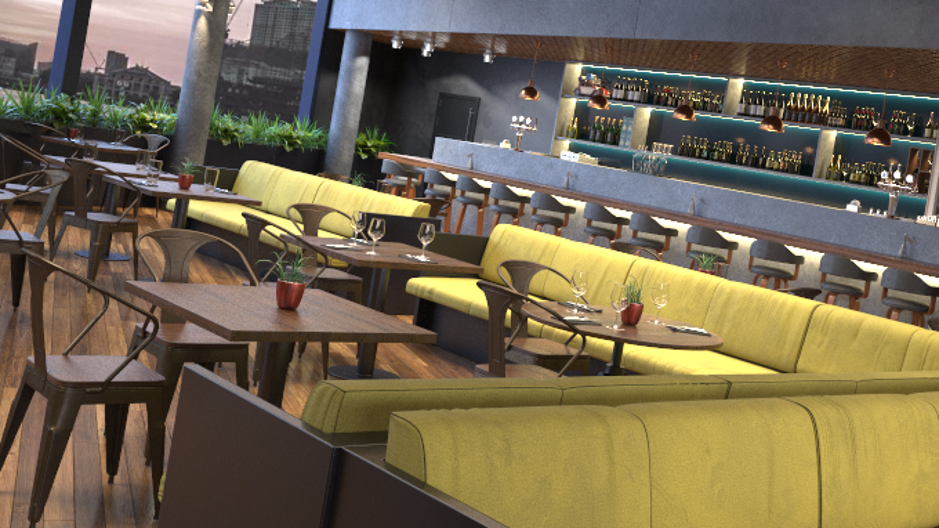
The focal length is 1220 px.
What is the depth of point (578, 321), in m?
5.83
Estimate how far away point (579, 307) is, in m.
6.31
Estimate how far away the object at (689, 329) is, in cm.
612.8
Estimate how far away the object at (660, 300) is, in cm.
623.6
